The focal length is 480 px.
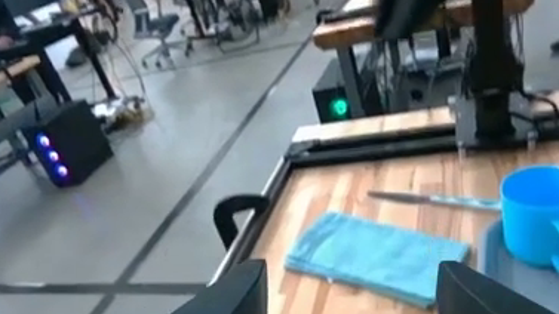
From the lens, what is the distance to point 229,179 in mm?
2947

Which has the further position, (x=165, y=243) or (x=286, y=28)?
(x=286, y=28)

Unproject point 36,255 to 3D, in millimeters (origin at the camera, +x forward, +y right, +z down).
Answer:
(2825, -1396, 573)

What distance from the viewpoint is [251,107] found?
3.96m

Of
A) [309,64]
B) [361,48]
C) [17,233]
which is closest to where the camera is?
[361,48]

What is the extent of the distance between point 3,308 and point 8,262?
483 millimetres

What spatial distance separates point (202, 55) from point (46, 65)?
7.401 feet

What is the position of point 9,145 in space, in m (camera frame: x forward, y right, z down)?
(3.849, -2.059, -0.075)

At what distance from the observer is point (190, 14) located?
19.911 feet

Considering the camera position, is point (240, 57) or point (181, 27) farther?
point (181, 27)

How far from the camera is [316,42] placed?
6.196 feet

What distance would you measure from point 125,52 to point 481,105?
5.37 meters

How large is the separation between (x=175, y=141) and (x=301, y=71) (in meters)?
1.32

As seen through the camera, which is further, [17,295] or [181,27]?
[181,27]

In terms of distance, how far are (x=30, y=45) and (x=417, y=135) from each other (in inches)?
149.02

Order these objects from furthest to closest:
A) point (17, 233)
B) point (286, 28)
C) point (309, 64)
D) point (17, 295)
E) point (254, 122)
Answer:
point (286, 28)
point (309, 64)
point (254, 122)
point (17, 233)
point (17, 295)

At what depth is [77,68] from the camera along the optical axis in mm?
5566

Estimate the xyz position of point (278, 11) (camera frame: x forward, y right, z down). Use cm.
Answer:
(634.4, -0.2, -184.9)

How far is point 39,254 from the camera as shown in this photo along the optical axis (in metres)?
2.81

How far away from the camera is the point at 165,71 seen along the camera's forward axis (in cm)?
575.1

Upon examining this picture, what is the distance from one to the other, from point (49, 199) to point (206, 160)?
117.6 centimetres

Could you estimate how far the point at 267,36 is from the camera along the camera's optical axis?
5866mm

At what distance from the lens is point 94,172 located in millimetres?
3714
